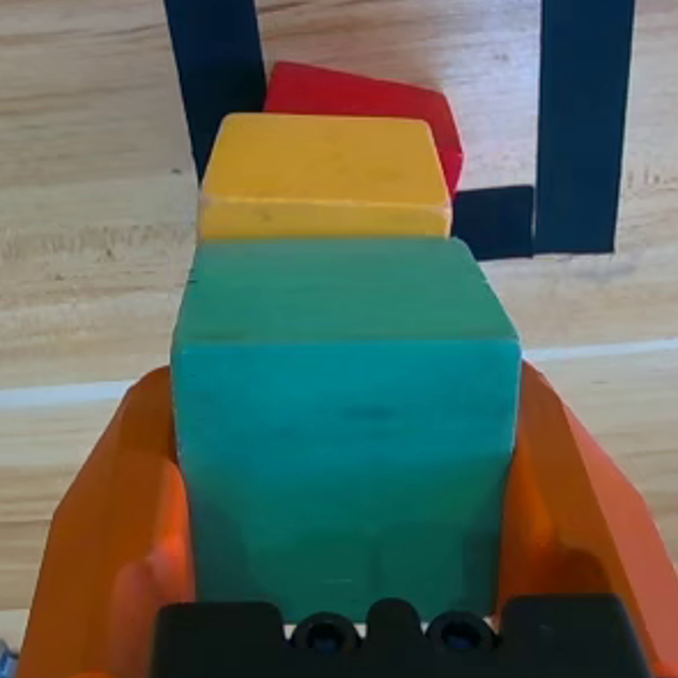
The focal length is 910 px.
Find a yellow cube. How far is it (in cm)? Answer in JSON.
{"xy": [286, 173], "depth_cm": 14.2}
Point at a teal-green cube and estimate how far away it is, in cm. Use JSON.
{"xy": [341, 368], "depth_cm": 10.9}
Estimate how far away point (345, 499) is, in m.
0.117
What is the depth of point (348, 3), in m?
0.198
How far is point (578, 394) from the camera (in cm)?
25.0
